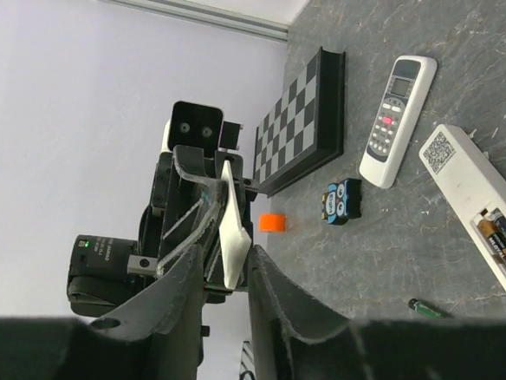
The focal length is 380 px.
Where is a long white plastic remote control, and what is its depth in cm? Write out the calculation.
Location: (413, 69)
Endpoints: (371, 182), (419, 56)
Size in pixels = √((419 - 371)² + (182 - 56)²) = 135 px
Real size ≈ 13.1 cm
Depth = focal length · real size / size in pixels = 380 · 13.1 / 135 = 36.9 cm
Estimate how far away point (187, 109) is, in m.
0.293
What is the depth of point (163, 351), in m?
0.069
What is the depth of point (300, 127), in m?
0.574
